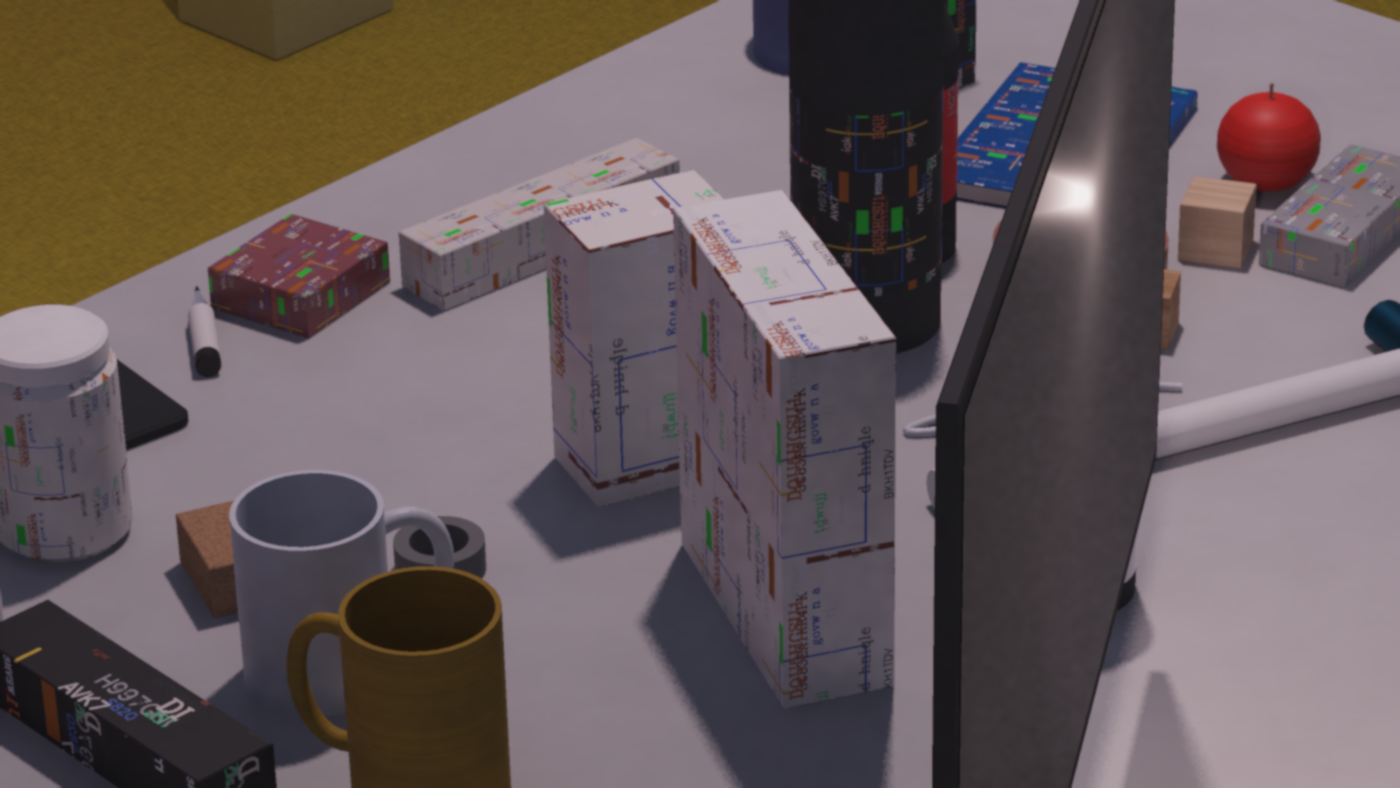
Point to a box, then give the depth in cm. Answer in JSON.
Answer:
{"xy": [299, 275], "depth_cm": 243.3}

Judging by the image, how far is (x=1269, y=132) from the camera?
2526 mm

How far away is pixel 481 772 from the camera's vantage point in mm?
1971

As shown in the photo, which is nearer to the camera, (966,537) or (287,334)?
(966,537)

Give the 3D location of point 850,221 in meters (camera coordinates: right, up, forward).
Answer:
(0.086, 0.098, 2.350)

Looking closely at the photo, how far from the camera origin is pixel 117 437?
220.1cm

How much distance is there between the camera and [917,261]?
237.3 cm

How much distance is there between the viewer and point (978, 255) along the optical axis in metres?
2.498

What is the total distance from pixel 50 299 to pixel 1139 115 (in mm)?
2322

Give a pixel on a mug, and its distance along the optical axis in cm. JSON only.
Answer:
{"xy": [414, 681], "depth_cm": 193.2}

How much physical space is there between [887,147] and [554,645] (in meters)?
0.375

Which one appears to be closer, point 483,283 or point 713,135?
point 483,283

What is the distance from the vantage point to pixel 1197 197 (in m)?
2.474

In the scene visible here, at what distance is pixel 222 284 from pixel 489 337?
0.164m

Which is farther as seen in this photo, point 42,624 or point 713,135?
point 713,135

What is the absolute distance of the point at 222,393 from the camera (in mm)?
2371

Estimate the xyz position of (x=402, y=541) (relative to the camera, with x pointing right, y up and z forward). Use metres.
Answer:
(-0.158, -0.078, 2.192)

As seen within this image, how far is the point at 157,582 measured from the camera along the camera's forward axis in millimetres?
2197

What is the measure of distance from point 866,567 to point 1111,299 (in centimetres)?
29.5
